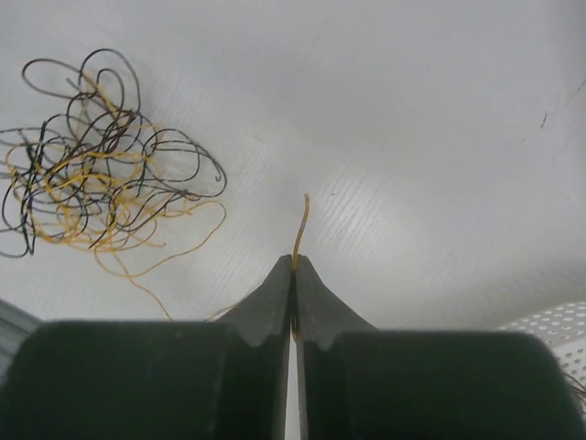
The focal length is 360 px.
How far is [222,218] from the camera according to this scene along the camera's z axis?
0.347 m

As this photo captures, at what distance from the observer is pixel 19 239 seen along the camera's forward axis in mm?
347

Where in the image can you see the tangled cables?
[92, 179]

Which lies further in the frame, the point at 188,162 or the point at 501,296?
the point at 501,296

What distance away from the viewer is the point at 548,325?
1.156 ft

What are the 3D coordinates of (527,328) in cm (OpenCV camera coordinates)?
(23.6, 11.3, 36.1)

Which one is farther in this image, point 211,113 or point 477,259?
point 477,259

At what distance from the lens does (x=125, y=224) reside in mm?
345

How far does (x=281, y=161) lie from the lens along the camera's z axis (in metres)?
0.343

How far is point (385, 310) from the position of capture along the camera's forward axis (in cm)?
35.8

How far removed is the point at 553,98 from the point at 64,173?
47.5cm

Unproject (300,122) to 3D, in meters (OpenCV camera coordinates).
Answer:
(0.005, -0.091, 0.339)

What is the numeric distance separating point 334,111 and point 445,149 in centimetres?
11.5

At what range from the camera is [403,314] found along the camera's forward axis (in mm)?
359

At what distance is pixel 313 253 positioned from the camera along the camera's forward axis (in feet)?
1.172

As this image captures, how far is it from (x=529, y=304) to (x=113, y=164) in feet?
1.440

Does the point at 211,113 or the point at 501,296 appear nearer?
the point at 211,113

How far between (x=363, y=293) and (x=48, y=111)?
0.344 meters
